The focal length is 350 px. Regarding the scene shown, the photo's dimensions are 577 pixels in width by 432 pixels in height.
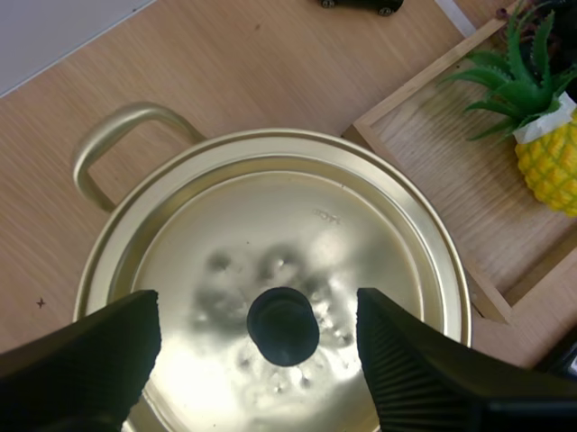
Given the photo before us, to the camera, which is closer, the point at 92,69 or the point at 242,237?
the point at 242,237

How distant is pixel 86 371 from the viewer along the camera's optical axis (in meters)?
0.08

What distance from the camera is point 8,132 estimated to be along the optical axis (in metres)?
0.21

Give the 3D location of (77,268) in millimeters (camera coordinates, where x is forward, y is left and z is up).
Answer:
(213, 133, -33)

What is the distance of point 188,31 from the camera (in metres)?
0.23

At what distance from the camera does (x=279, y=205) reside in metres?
0.16

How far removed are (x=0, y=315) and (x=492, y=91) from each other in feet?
1.06

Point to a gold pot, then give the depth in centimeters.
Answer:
[271, 271], 15.4 centimeters

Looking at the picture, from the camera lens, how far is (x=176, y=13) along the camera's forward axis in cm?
23.5

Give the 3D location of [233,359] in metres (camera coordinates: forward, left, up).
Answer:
(0.148, 0.026, -0.061)

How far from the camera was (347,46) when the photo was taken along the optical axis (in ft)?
0.81

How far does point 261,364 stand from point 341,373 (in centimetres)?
3.5

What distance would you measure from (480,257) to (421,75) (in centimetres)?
12.9

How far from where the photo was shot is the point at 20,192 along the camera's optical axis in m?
0.21

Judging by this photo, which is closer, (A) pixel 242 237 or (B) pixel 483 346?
(A) pixel 242 237

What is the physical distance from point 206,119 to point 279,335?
0.16m

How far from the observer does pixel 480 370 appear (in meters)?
0.06

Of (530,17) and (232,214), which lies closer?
(232,214)

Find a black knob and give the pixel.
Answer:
(284, 327)
